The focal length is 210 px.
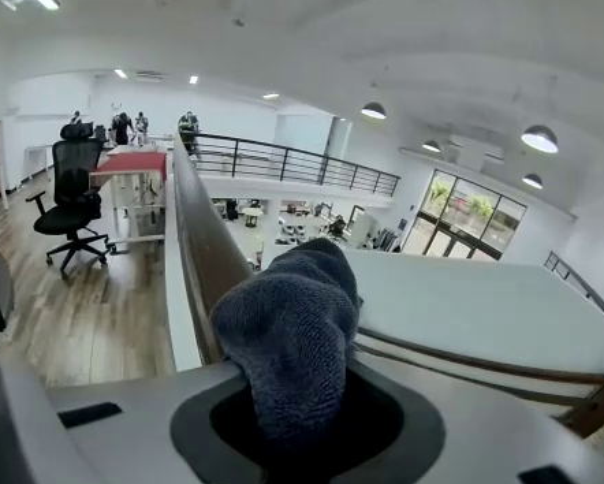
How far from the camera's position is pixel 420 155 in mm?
5999

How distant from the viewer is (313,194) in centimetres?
572.3

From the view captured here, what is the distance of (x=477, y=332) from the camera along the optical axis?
102.8 cm

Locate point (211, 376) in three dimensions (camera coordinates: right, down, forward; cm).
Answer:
(-3.9, 5.6, 7.4)

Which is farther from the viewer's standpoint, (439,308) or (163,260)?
(163,260)

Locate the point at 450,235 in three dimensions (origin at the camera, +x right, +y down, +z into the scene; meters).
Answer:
(4.985, -0.263, 5.999)

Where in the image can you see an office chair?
(66, 203)

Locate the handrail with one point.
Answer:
[208,249]

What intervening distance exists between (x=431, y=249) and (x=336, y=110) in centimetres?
552.9

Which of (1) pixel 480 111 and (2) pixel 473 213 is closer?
(1) pixel 480 111

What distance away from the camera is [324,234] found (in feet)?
24.95

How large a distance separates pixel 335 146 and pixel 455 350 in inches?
245.10

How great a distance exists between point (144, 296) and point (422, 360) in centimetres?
216.8

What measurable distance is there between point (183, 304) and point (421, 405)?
140.2cm

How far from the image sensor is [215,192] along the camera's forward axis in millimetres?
4384

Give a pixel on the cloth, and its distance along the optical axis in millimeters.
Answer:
(291, 324), 83 millimeters

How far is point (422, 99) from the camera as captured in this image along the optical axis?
3.94 m

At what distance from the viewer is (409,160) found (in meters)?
6.79

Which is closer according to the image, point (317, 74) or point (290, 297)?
point (290, 297)

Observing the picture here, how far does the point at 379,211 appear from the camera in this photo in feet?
26.34
